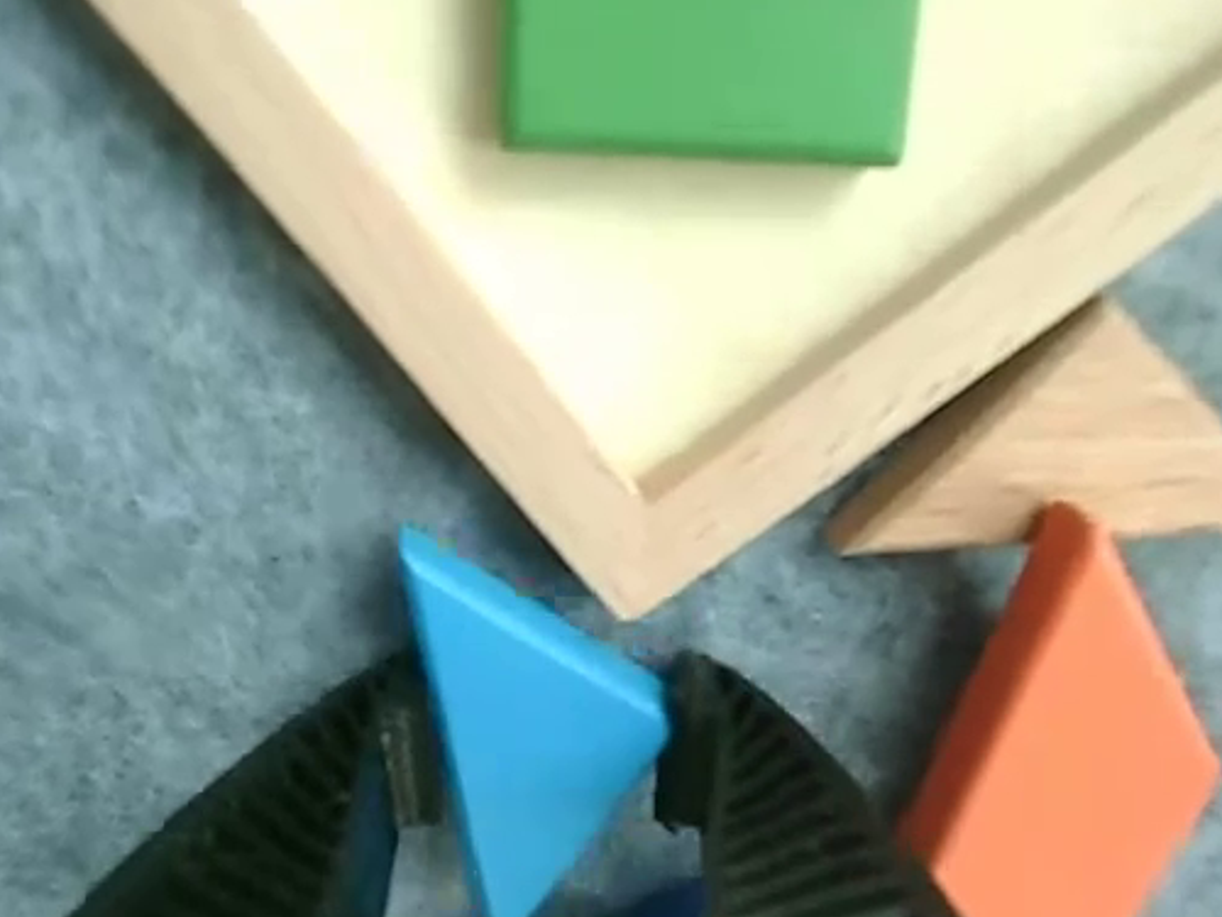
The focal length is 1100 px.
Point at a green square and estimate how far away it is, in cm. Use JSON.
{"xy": [712, 18], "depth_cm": 9.3}
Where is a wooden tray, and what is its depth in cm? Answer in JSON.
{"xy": [367, 257], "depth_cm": 10.1}
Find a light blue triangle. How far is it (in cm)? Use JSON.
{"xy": [536, 754], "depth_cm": 10.8}
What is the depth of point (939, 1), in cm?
10.1
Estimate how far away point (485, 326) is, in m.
0.103
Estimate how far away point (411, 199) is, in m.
0.103
